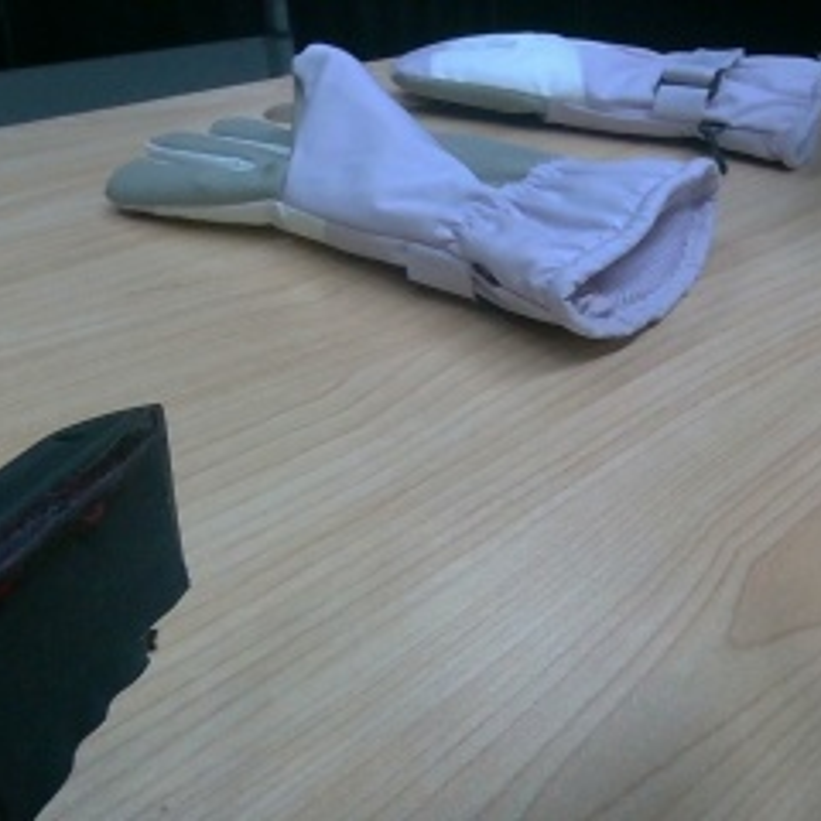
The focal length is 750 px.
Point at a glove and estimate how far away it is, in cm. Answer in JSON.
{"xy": [740, 100], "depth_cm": 36.7}
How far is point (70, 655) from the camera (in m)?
0.064
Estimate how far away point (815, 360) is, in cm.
23.4
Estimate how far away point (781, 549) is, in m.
0.172
